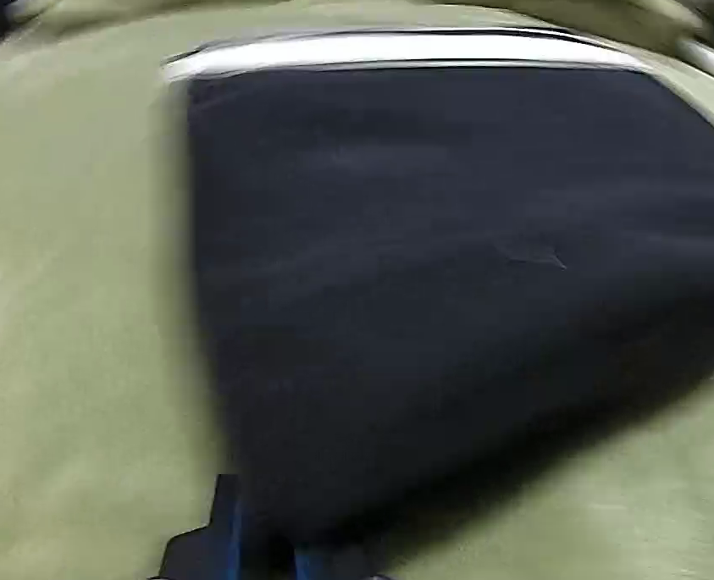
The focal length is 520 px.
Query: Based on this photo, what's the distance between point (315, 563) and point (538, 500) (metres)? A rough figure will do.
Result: Close to 0.07 m.
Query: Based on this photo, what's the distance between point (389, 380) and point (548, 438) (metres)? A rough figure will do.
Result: Close to 0.05 m.
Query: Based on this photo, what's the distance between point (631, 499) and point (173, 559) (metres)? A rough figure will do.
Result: Close to 0.12 m.
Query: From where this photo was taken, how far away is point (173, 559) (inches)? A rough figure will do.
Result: 3 in.
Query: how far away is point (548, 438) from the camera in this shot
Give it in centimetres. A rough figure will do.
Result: Around 13 cm.
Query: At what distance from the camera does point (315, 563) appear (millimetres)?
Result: I'd estimate 89 mm.
